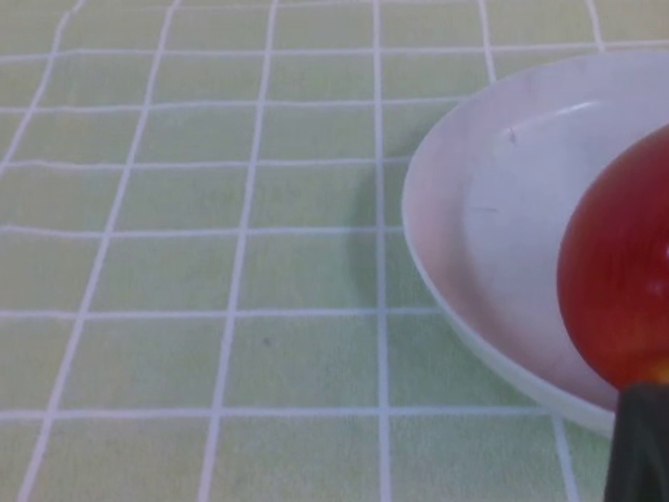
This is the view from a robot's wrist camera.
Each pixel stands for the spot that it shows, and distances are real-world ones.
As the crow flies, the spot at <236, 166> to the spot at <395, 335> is 108 millimetres.
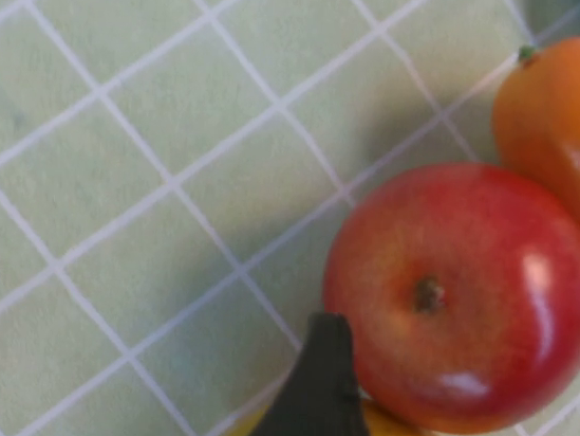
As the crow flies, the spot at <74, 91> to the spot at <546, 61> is 154 millimetres.
